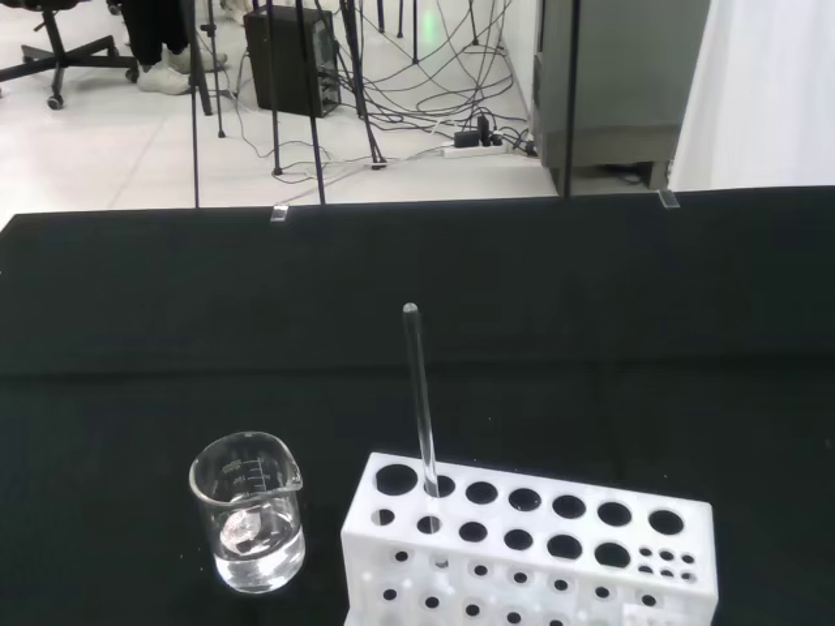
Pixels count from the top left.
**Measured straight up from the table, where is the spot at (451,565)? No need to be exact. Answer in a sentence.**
Its height is 7 cm.

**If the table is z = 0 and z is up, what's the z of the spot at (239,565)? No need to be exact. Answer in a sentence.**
It's 3 cm up.

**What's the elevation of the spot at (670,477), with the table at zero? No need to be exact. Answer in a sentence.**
It's 0 cm up.

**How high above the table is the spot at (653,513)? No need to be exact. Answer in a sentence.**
Its height is 8 cm.

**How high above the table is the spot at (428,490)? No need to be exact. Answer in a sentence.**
It's 9 cm up.

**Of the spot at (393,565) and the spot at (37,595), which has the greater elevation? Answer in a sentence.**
The spot at (393,565) is higher.

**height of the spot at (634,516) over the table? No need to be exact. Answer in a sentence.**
It's 9 cm up.

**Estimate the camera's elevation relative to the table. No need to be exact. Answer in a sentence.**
It's 50 cm up.

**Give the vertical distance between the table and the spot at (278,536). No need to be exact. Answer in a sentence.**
It's 5 cm up.

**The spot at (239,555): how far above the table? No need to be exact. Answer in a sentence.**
Its height is 4 cm.

